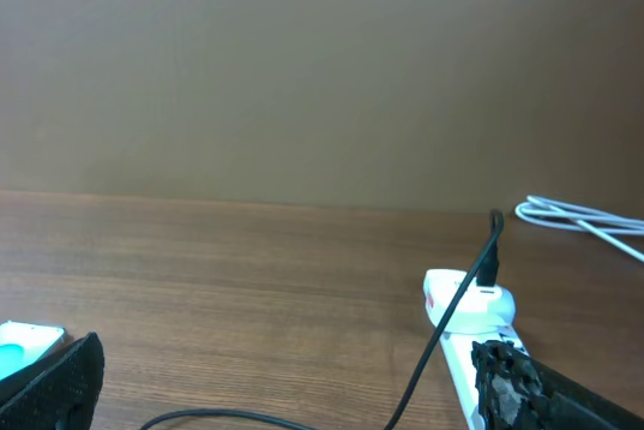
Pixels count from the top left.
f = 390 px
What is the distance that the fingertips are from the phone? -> I estimate 353 mm.
